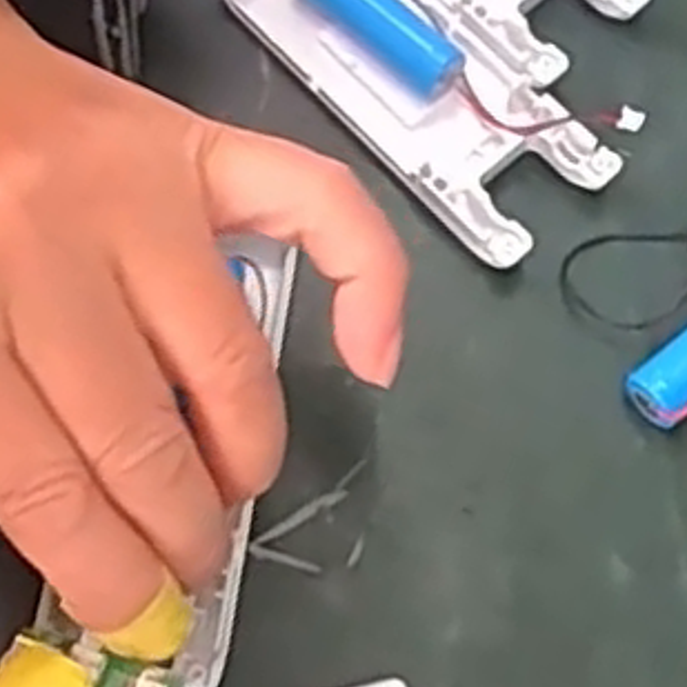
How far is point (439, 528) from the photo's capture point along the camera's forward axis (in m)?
0.306

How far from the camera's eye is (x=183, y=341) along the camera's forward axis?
24.8 cm

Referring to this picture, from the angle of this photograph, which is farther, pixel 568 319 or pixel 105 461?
pixel 568 319

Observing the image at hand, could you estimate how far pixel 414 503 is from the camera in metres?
0.308

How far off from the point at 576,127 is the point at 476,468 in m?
0.083

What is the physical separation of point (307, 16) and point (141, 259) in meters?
0.117

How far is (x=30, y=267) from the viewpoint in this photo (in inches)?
9.40

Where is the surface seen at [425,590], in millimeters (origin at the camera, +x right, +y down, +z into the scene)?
(18, 53, 303)

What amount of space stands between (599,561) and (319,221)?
0.106 meters

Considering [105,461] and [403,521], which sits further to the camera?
[403,521]

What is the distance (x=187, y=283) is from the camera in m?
0.249

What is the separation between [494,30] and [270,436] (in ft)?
0.417

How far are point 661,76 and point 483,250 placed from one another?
0.227 feet

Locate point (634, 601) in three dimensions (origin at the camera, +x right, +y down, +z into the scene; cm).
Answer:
(6.3, 5.5, 30.1)

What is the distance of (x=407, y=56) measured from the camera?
32.8 cm

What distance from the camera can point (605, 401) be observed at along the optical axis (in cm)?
31.3

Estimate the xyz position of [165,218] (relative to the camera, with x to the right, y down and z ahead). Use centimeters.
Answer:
(-3.2, -2.3, 24.9)

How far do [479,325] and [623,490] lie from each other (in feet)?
0.163

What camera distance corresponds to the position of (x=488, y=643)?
0.299 metres

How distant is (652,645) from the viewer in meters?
0.298
